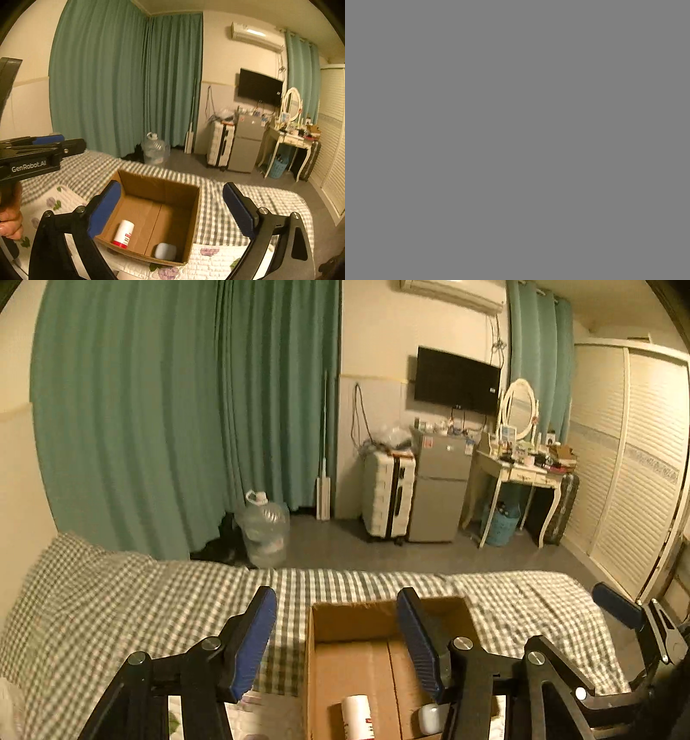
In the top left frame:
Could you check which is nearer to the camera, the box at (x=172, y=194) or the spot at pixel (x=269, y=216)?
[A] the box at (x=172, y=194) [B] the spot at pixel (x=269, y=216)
[B] the spot at pixel (x=269, y=216)
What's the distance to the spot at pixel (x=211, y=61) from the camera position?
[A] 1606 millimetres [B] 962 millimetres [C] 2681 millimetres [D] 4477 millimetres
[A] 1606 millimetres
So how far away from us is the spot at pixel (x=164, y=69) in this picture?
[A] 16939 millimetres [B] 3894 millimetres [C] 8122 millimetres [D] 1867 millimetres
[D] 1867 millimetres
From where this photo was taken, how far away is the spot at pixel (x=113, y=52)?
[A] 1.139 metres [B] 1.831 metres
[A] 1.139 metres
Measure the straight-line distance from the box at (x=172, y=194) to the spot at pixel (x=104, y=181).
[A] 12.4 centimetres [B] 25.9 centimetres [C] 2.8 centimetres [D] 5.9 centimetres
[B] 25.9 centimetres
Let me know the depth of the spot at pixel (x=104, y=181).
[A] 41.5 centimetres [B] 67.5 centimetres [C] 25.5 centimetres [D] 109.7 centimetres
[A] 41.5 centimetres
